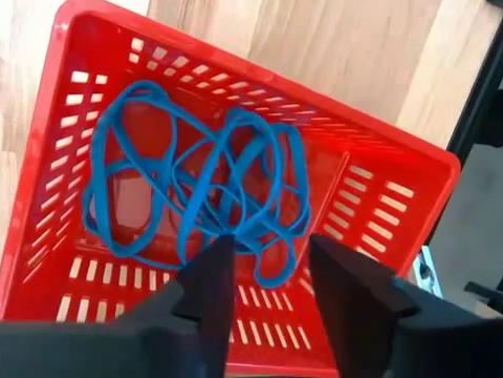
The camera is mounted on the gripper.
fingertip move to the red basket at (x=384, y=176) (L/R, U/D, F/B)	right: 0.06 m, up: 0.01 m, forward: 0.06 m
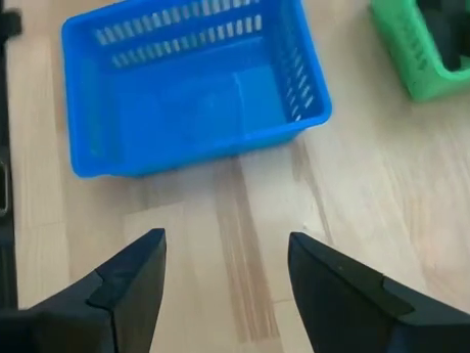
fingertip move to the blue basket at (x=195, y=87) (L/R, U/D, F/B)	left: 0.01 m, up: 0.04 m, forward: 0.17 m
